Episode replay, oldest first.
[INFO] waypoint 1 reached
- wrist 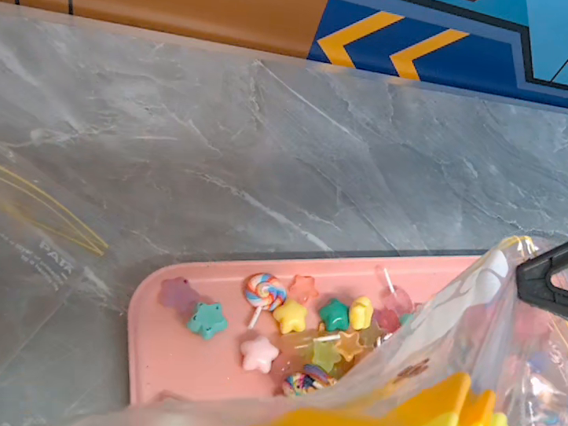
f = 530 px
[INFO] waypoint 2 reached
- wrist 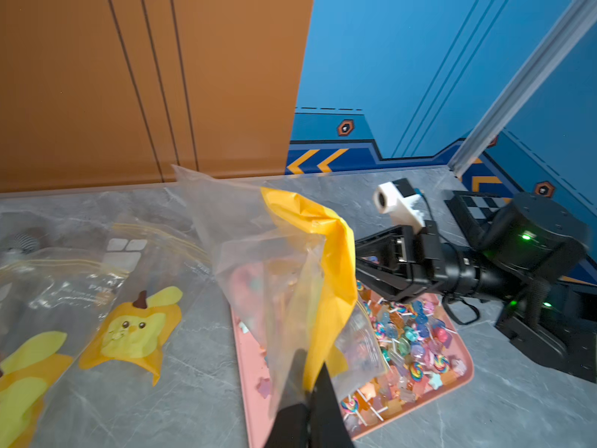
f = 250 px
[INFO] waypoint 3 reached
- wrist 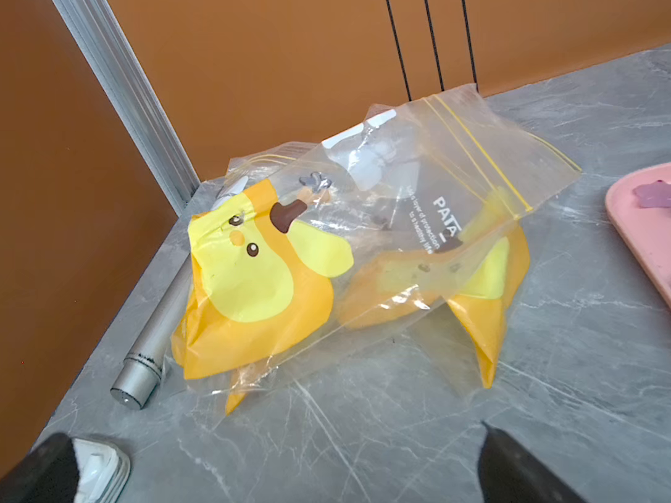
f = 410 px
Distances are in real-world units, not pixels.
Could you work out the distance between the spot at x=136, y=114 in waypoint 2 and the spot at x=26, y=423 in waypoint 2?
Approximately 0.399 metres

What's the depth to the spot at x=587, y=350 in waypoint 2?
Approximately 0.210 metres

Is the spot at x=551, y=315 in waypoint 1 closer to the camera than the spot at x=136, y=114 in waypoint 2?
Yes

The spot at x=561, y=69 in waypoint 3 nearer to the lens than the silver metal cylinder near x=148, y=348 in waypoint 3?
No

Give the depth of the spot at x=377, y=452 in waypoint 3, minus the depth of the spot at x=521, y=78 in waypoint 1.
-0.409 metres

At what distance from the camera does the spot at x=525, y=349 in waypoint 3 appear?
Approximately 0.236 metres

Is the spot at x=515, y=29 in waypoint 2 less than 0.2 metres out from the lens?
No

